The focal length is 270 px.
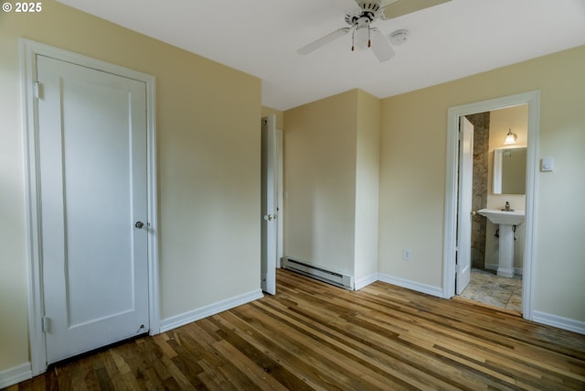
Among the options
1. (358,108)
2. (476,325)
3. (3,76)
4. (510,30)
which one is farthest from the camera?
(358,108)

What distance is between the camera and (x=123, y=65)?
6.78ft

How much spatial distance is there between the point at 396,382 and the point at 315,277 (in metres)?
2.02

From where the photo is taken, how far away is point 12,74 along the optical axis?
1648 mm

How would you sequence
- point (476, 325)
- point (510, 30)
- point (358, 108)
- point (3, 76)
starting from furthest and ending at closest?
point (358, 108), point (476, 325), point (510, 30), point (3, 76)

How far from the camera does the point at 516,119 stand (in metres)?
3.88

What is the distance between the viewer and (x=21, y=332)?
1721 mm

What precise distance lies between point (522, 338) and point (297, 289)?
2.16 m

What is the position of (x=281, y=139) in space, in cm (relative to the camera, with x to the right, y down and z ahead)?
(-16, -87, 415)

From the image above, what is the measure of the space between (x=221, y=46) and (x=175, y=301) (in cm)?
229

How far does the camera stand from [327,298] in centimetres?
305

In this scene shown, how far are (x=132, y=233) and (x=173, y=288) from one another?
61cm

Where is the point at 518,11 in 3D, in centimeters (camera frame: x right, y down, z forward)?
(154, -125, 181)

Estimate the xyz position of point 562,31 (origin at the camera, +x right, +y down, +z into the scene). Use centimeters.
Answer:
(210, -127, 206)

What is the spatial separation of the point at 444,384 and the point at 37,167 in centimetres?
298

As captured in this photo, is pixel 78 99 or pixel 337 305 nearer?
pixel 78 99

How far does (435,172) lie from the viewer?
3.14 metres

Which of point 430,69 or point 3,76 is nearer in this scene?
point 3,76

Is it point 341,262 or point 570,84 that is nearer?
point 570,84

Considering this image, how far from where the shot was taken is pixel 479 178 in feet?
13.8

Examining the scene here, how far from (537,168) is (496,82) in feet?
3.09

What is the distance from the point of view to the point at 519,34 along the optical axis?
2084mm

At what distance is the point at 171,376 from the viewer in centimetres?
178
